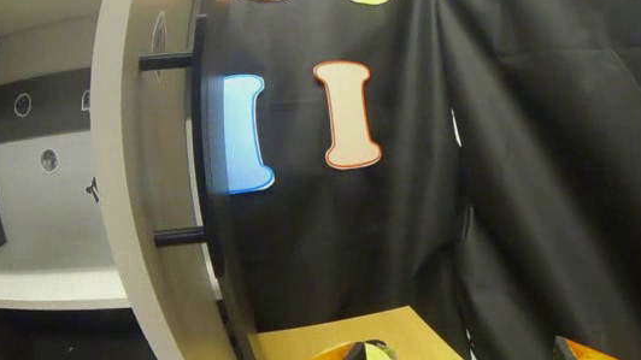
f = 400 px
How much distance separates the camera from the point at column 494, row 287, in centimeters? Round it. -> 91 centimeters
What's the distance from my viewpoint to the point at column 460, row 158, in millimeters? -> 1013 millimeters
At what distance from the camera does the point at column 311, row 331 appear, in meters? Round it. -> 0.89 meters
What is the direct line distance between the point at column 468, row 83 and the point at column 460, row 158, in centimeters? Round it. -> 24 centimeters
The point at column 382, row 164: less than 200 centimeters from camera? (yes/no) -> yes
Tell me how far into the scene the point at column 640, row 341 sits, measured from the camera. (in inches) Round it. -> 20 inches
